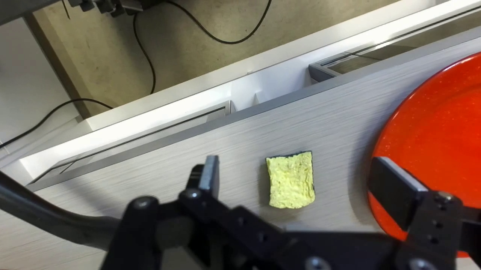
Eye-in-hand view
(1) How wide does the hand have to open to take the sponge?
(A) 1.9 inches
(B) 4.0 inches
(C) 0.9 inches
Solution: A
